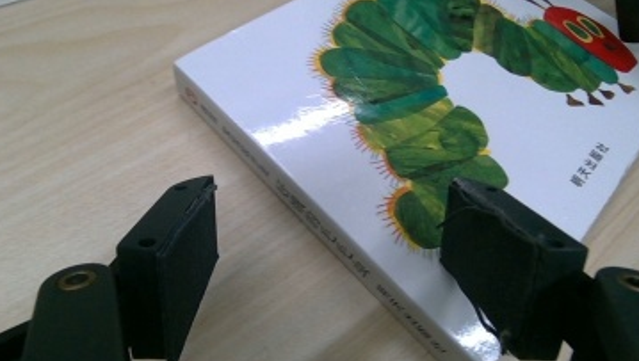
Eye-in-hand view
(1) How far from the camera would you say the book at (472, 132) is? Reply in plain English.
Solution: The book at (472, 132) lies at roughly 136 millimetres from the camera.
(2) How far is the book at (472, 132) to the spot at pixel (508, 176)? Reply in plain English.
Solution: The straight-line distance between the book at (472, 132) and the spot at pixel (508, 176) is 26 millimetres.
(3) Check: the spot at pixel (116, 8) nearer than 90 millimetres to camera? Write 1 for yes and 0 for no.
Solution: 0
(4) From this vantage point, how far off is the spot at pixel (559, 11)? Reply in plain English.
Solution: The spot at pixel (559, 11) sits 181 millimetres from the camera.
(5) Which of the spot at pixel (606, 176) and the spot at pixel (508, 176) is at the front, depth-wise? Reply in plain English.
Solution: Between the spot at pixel (606, 176) and the spot at pixel (508, 176), the one closer to the camera is the spot at pixel (508, 176).
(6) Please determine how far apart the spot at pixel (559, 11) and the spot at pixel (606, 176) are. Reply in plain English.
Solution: The straight-line distance between the spot at pixel (559, 11) and the spot at pixel (606, 176) is 88 millimetres.
